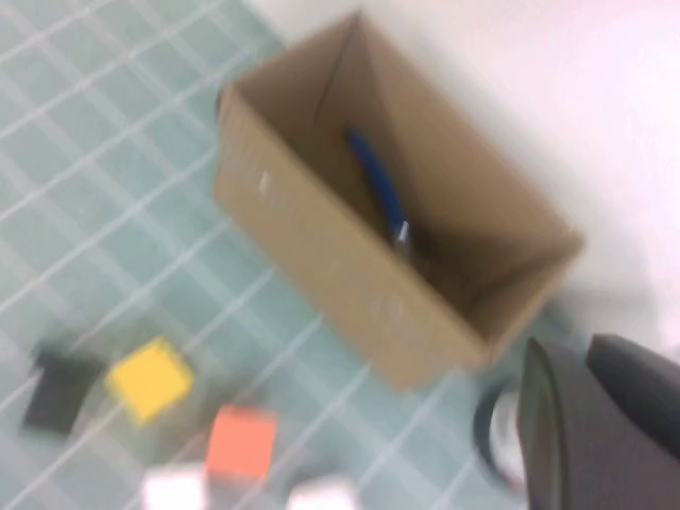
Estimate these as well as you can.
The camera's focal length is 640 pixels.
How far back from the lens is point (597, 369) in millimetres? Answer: about 101 millimeters
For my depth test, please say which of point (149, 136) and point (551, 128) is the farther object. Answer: point (149, 136)
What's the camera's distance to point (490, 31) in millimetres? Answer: about 378 millimeters
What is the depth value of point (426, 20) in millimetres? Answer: about 407 millimeters
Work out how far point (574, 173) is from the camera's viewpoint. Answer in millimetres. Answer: about 403 millimeters
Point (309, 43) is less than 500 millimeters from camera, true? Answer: yes
